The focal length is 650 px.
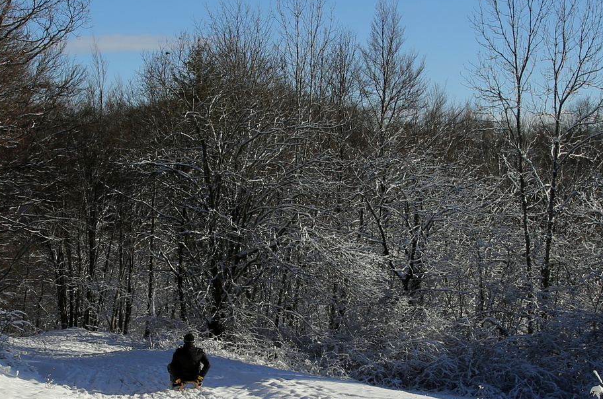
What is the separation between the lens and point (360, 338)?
18485mm

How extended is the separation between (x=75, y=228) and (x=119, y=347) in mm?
12370

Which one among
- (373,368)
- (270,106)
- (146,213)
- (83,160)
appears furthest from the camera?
(83,160)

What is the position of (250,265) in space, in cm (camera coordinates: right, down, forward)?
(-156, 208, 2008)

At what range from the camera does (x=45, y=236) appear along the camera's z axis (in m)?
27.4

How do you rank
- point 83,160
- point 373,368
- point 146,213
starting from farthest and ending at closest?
point 83,160 > point 146,213 > point 373,368

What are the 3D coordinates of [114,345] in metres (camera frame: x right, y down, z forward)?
(-6.85, 5.37, 23.73)

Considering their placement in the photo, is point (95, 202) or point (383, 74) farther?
point (95, 202)

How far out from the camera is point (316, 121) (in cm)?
2322

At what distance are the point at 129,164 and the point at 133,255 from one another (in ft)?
47.4

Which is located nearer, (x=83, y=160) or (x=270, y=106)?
(x=270, y=106)

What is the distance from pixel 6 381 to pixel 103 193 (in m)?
21.3

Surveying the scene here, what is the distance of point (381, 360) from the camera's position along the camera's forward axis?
1741 cm

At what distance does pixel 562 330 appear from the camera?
57.0ft

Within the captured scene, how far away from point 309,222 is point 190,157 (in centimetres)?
426

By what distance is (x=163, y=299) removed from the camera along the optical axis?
23376mm

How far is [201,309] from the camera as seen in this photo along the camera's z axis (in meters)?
19.7

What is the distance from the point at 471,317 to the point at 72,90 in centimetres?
2090

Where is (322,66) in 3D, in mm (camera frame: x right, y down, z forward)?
(908, -5421, 27001)

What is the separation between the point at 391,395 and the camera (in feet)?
34.1

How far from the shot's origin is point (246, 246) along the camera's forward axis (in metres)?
19.7

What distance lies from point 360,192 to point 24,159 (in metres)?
12.7

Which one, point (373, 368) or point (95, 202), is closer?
point (373, 368)
